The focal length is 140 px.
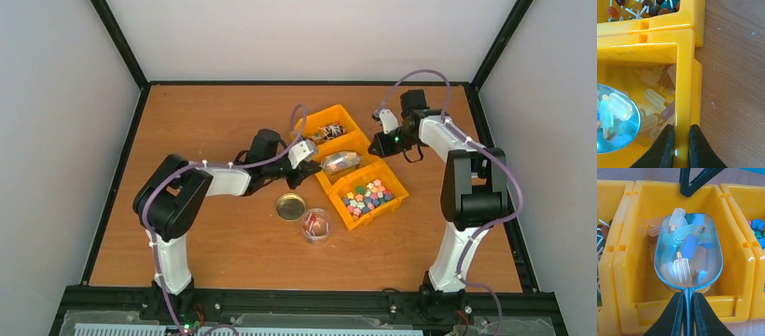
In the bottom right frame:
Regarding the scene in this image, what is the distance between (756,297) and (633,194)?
0.179 metres

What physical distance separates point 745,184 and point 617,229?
395 millimetres

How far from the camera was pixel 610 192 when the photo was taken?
191 mm

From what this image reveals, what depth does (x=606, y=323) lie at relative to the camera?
111mm

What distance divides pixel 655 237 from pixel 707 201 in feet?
0.321

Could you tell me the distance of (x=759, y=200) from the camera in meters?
0.217

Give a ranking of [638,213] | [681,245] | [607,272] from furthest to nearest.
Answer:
[638,213] → [681,245] → [607,272]

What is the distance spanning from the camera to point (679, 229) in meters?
0.149

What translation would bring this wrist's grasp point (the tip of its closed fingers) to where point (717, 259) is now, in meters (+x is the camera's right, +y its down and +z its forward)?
(0.026, -0.029, 0.019)

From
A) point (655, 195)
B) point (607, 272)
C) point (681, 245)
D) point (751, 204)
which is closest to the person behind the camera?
point (607, 272)

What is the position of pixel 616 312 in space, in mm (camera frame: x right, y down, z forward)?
(-51, 48, 111)

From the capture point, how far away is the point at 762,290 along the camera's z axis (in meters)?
0.124

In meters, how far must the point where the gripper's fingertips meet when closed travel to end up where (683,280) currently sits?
0.020

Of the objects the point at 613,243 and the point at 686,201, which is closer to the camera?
the point at 613,243

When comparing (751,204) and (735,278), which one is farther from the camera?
(751,204)

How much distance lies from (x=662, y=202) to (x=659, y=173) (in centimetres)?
24.4

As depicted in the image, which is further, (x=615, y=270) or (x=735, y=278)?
(x=735, y=278)

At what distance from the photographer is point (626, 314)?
111mm

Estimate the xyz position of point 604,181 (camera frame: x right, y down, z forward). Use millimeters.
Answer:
(-103, -95, 188)

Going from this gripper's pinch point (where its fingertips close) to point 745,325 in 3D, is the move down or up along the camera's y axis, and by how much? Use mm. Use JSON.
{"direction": "down", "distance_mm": 51}

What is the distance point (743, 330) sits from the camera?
152 millimetres

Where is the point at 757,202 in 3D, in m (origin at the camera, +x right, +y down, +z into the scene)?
(0.127, -0.082, 0.219)

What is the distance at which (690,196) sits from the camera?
0.197m

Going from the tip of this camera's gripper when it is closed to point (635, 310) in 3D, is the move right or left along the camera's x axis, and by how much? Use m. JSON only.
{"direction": "left", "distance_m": 0.043}

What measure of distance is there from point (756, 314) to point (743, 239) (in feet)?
0.242

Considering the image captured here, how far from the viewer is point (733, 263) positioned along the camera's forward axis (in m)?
0.143

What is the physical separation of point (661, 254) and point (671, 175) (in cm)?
34.7
